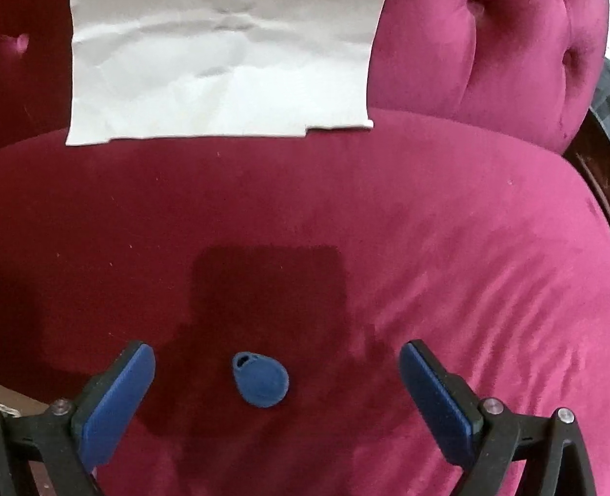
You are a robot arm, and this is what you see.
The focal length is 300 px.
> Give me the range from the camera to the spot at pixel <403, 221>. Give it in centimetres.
That's 21.0 cm.
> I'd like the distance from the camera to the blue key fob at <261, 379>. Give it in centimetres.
That's 14.6 cm.
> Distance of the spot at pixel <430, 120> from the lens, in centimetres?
Depth: 29.1 cm.
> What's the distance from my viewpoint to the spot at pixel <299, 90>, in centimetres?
The spot at pixel <299, 90> sits about 25.8 cm away.
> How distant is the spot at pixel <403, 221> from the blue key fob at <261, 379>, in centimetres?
Around 14.3 cm, point to point.
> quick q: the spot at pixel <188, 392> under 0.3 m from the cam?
Yep
